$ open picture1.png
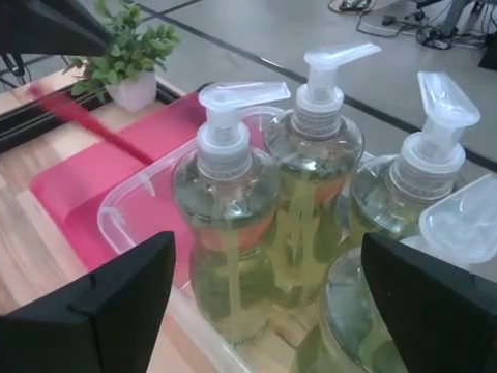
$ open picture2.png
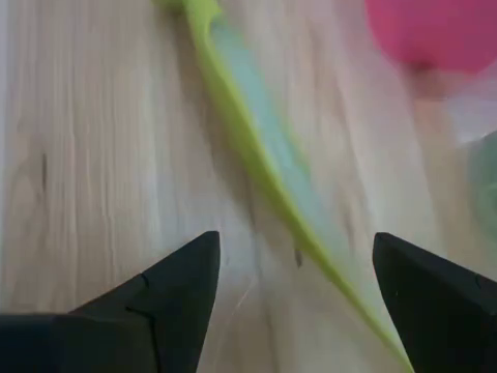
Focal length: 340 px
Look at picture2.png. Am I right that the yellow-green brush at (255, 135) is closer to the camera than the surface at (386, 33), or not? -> Yes.
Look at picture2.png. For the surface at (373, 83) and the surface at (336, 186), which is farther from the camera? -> surface at (373, 83)
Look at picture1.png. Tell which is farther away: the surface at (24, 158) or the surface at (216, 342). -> surface at (24, 158)
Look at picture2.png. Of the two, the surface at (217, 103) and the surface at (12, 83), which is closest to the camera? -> surface at (12, 83)
